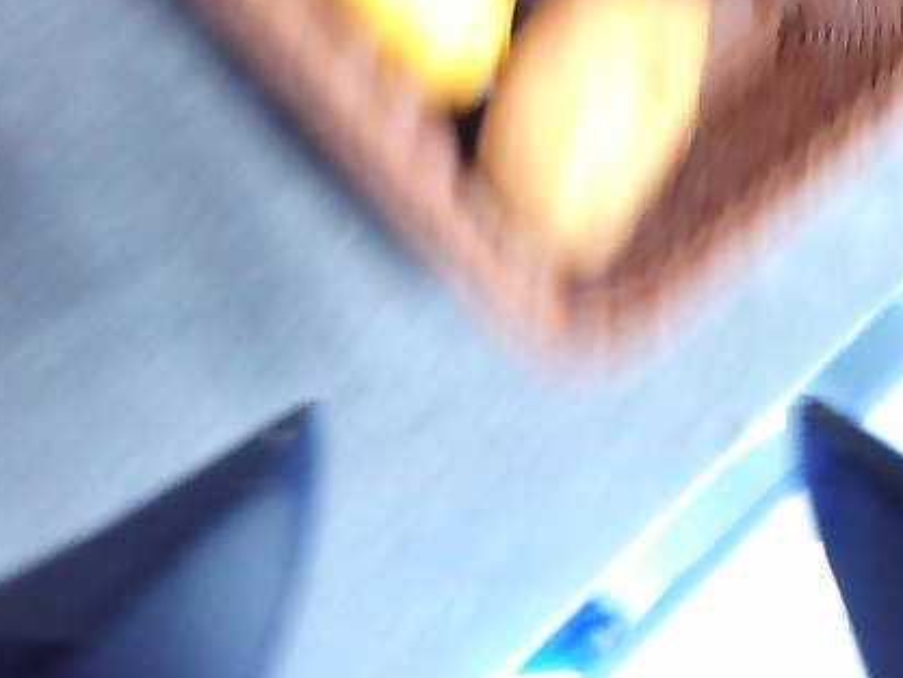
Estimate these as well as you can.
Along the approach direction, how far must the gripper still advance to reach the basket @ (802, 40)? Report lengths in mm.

280

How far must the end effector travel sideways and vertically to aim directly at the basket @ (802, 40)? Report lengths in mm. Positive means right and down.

+98, -6

